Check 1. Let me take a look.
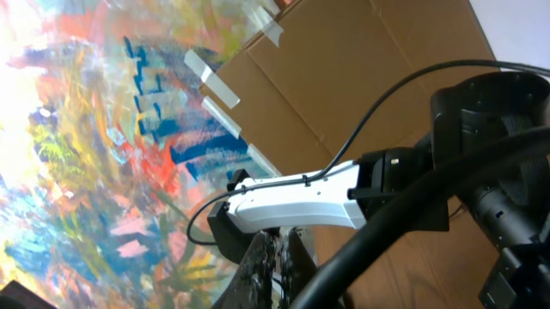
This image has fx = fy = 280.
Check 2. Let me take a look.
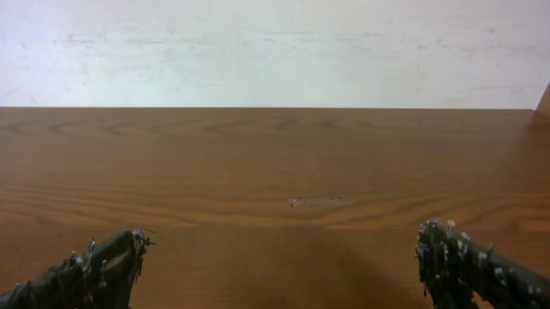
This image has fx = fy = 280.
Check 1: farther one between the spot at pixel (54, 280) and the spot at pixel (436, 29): The spot at pixel (54, 280)
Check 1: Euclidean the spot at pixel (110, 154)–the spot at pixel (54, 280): 87 centimeters
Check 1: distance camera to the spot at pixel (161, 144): 106 centimeters
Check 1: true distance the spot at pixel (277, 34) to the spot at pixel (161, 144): 58 centimeters
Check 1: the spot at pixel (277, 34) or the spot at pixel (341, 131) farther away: The spot at pixel (341, 131)
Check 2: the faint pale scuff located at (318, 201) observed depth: 36 centimeters
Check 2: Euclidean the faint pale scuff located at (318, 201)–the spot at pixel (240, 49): 36 centimeters
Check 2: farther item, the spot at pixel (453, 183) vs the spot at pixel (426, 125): The spot at pixel (426, 125)
